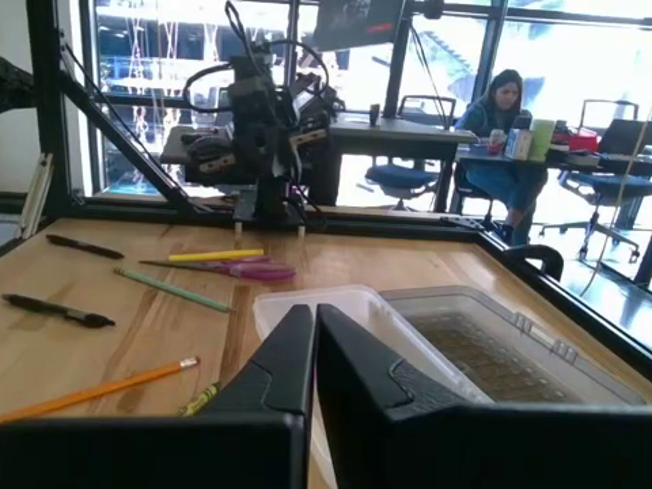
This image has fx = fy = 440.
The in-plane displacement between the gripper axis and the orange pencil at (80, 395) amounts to 160 millimeters left and 174 millimeters down.
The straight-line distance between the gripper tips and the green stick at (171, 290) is 431 millimeters.
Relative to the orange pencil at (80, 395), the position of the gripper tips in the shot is higher.
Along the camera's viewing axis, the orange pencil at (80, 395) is 342 millimeters out.
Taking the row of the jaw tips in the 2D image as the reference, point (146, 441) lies below it.
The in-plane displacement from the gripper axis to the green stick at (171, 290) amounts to 129 millimeters left and 176 millimeters down.
